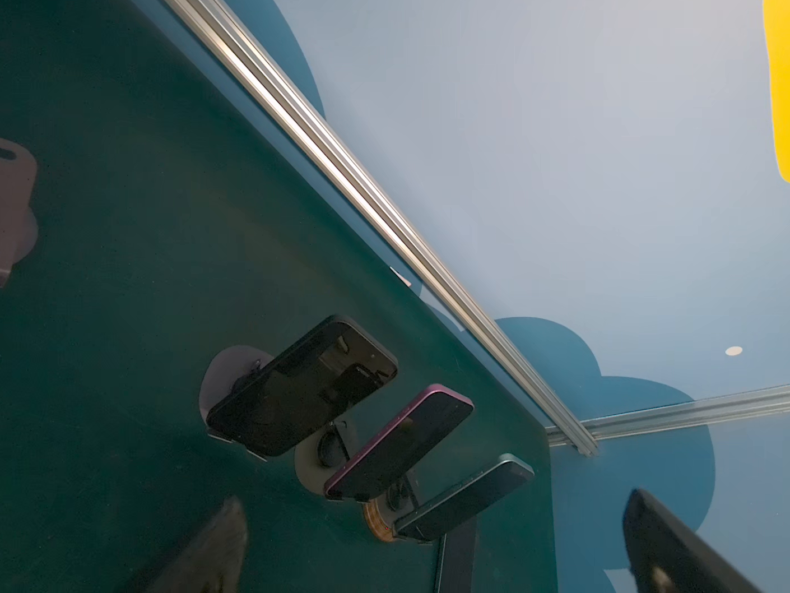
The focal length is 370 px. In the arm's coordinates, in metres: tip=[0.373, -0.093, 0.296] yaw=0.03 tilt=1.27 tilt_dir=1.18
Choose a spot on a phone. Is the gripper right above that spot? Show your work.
Phone: pixel (436, 412)
Where the gripper would land: (67, 546)
Gap right in the image ≈ 0.181 m
Gap up in the image ≈ 0.093 m
Image right, in the arm's axes = (cos(yaw), sin(yaw)) = (cos(0.03), sin(0.03)) = (1.000, 0.030)
Image up, in the arm's axes = (-sin(yaw), cos(yaw)) = (-0.030, 1.000)
Move = gap right · image right + gap up · image up = 0.181 · (1.000, 0.030) + 0.093 · (-0.030, 1.000) = (0.178, 0.098) m
New position = tip + move = (0.373, -0.093) + (0.178, 0.098) = (0.551, 0.005) m
Length of the move = √(0.178² + 0.098²) = 0.203 m
Lined up (within 0.02 m)? 0.203 ≥ 0.02, so no
